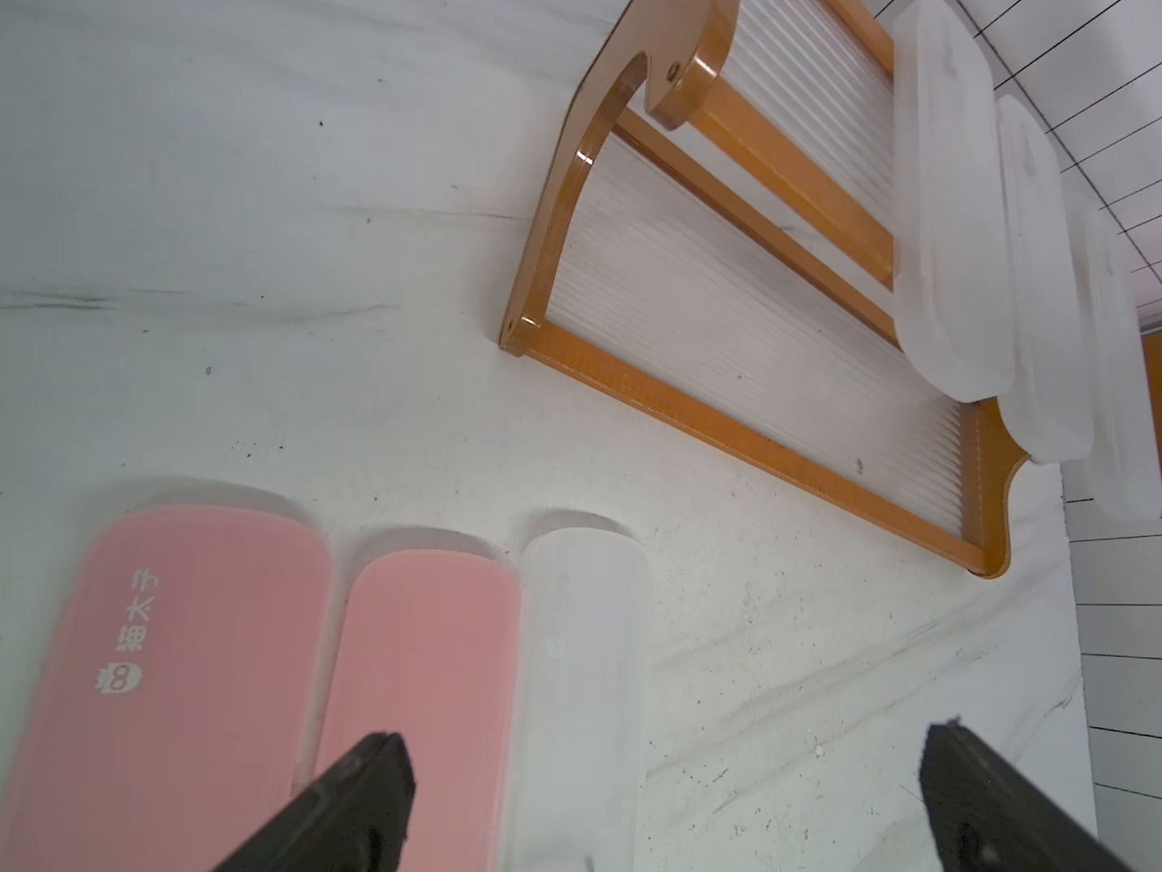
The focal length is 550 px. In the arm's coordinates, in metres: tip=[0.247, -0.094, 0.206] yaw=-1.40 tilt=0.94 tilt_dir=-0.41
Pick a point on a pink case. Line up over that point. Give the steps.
Pink case: pixel (155, 761)
Going straight down, the gripper lands at: (394, 664)
Offset right in the image ≈ -0.074 m
Offset up in the image ≈ -0.026 m
Image right, in the arm's axes = (cos(yaw), sin(yaw)) = (cos(-1.40), sin(-1.40)) = (0.170, -0.985)
Image up, in the arm's axes = (-sin(yaw), cos(yaw)) = (0.985, 0.170)
Move = offset right × image right + offset up × image up = -0.074 × (0.170, -0.985) + (-0.026) × (0.985, 0.170) = (-0.038, 0.068) m
New position = tip + move = (0.247, -0.094) + (-0.038, 0.068) = (0.209, -0.026) m
Length of the move = √((-0.038)² + 0.068²) = 0.078 m
Lined up to begin with (within 0.02 m)? 0.078 ≥ 0.02, so no
